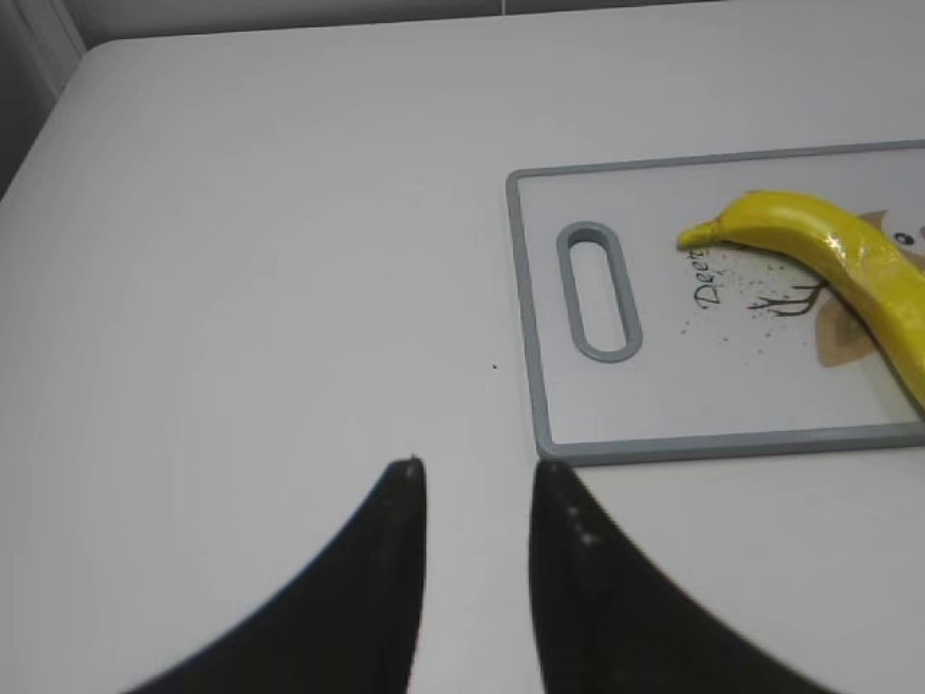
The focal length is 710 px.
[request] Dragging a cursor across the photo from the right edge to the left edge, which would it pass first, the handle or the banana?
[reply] The banana
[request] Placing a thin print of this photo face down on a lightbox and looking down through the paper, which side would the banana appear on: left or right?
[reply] Left
